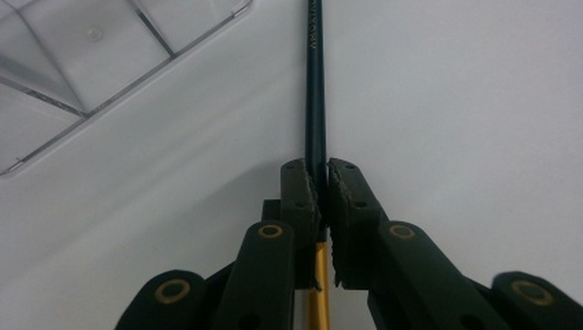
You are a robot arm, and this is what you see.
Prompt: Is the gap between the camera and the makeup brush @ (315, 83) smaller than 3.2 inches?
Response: no

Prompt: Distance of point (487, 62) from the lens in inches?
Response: 4.9 inches

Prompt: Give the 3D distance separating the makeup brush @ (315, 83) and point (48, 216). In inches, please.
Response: 4.5 inches

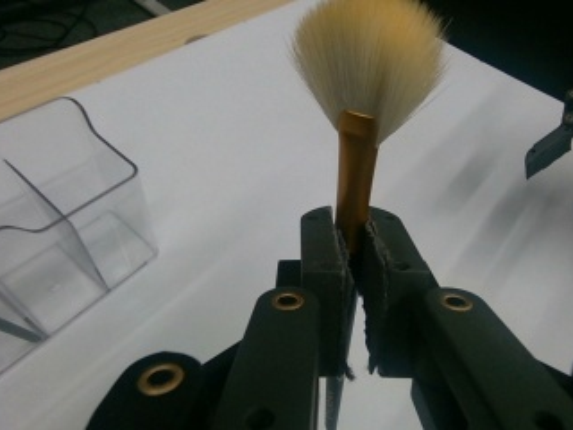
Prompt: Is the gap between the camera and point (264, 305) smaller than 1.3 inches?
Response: no

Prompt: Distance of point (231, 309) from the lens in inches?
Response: 10.5 inches

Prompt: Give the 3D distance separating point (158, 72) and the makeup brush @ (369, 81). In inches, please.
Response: 14.8 inches

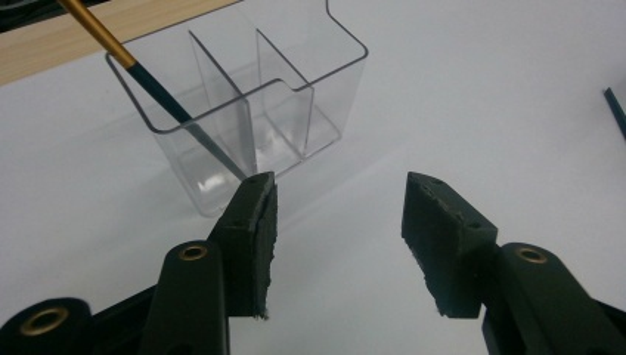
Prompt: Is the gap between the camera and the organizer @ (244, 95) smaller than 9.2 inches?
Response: yes

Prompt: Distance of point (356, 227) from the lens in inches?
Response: 9.1 inches

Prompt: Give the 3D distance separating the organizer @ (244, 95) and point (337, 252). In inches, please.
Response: 5.0 inches

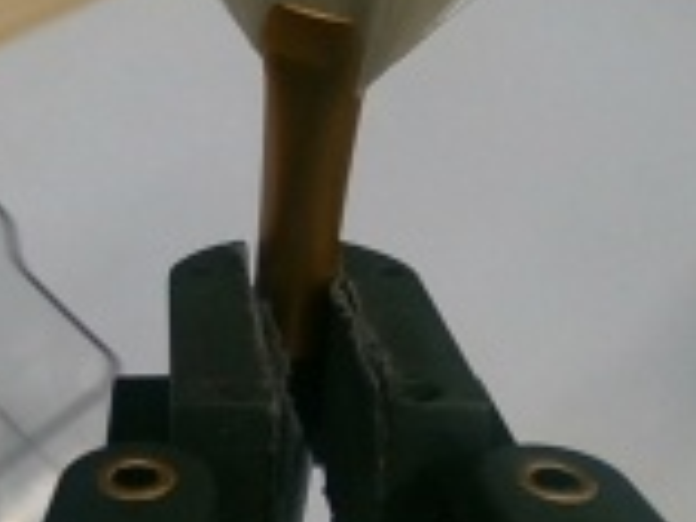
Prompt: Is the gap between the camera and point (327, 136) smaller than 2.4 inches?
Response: no

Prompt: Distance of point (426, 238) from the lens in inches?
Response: 16.0 inches

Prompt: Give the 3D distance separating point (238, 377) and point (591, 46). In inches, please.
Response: 18.5 inches

